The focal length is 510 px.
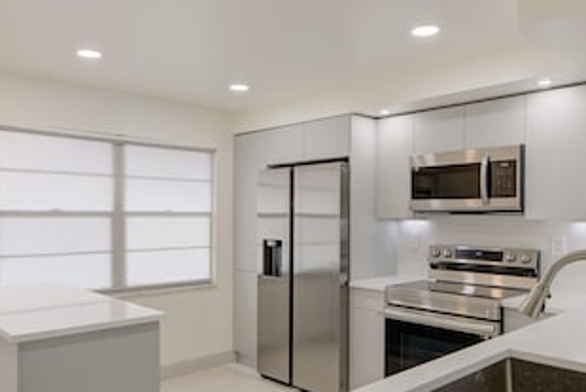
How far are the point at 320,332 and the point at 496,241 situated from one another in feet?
4.69

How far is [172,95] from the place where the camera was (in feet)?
13.8

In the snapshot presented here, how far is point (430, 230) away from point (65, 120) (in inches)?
114

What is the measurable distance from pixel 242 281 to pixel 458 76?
8.26ft

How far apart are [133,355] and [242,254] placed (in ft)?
7.71

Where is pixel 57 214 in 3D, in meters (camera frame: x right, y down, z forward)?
(-1.80, 0.15, 3.78)

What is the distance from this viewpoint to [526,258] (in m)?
3.47

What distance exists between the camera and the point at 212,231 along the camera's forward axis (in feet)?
15.5

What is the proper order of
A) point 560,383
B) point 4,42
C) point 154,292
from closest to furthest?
point 560,383, point 4,42, point 154,292

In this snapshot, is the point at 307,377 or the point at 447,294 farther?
the point at 307,377

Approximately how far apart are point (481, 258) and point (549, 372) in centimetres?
202

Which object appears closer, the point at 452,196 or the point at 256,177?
the point at 452,196

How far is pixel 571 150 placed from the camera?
3.12 m

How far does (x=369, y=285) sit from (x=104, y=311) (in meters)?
1.95

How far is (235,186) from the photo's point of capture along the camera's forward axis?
4796mm

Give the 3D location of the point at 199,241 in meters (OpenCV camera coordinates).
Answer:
(-0.88, 0.43, 4.67)

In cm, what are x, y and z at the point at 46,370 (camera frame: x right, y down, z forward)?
(-104, 74, 205)

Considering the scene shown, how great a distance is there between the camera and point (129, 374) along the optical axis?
91.5 inches

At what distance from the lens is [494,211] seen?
3387 millimetres

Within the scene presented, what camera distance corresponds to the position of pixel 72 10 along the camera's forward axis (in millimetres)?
2486

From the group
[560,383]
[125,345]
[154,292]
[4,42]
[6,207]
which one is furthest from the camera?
[154,292]

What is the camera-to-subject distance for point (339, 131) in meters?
3.94

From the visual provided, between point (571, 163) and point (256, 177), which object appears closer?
point (571, 163)
